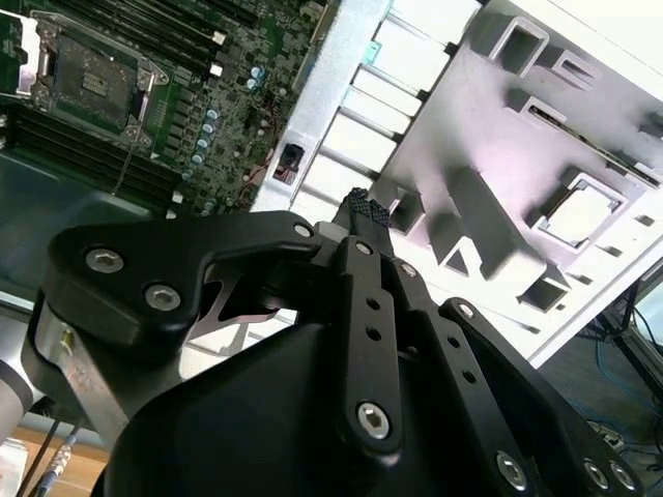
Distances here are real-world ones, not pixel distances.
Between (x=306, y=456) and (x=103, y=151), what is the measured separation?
360 millimetres

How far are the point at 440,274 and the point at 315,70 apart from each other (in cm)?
30.5

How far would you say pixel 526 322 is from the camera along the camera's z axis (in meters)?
0.46

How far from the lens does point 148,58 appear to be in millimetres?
308

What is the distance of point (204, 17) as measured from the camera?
292 millimetres

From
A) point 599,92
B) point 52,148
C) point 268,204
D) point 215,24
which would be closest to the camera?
point 268,204

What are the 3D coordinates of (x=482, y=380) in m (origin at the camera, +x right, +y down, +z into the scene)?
(0.032, 0.028, 0.085)

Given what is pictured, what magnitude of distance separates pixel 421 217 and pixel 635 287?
1.14m

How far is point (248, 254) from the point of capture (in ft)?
0.32

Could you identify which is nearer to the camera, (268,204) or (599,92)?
(268,204)

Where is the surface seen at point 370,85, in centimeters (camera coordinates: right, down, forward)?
(3.3, -13.1, 33.3)

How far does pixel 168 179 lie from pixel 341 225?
0.849 feet

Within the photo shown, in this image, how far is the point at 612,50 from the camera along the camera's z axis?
12.20 inches

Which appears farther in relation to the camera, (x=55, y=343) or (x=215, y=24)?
(x=215, y=24)

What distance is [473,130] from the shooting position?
1.128 ft

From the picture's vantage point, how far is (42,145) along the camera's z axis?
1.129 ft

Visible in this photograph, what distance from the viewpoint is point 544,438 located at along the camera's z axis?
0.09 metres

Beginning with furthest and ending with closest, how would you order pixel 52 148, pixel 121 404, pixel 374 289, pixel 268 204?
pixel 52 148, pixel 268 204, pixel 374 289, pixel 121 404

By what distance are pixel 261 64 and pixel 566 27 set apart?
0.751 feet

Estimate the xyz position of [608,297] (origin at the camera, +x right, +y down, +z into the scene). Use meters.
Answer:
(0.301, 0.055, 0.439)

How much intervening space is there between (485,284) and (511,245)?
7.82 inches

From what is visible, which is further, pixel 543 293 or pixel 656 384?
pixel 656 384

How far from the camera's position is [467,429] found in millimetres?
70
